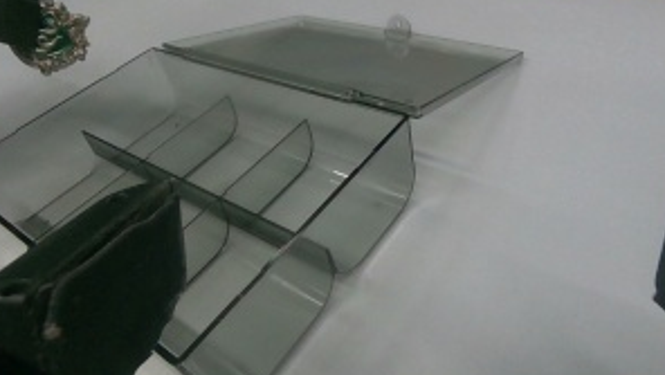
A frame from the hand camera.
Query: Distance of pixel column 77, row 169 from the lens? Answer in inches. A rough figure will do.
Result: It's about 11 inches away.
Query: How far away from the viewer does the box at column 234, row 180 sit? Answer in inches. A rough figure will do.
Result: The camera is 10 inches from the box at column 234, row 180.
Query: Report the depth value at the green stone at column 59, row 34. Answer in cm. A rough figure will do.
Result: Looks like 25 centimetres.
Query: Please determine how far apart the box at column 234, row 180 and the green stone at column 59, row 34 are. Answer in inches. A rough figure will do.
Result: approx 4 inches
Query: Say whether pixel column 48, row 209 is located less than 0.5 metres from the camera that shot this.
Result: Yes.
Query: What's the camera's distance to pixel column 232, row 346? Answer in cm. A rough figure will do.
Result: I'd estimate 17 centimetres.
